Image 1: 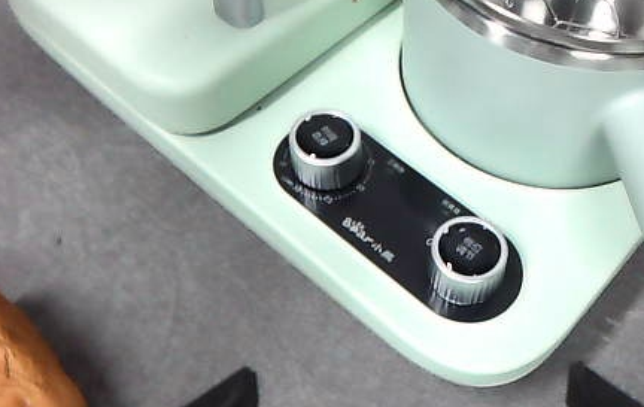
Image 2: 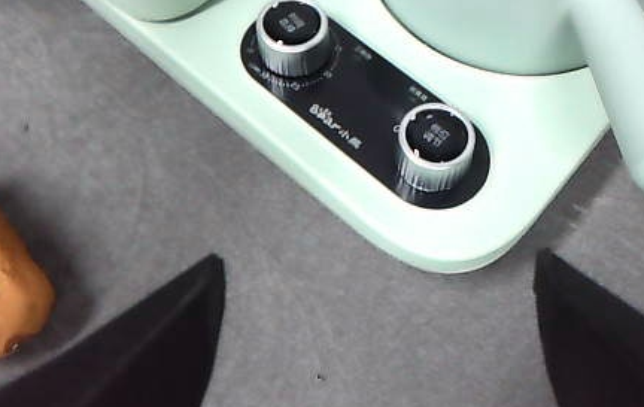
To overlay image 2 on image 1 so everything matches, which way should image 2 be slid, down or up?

down

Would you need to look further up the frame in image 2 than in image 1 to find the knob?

yes

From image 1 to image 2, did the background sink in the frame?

no

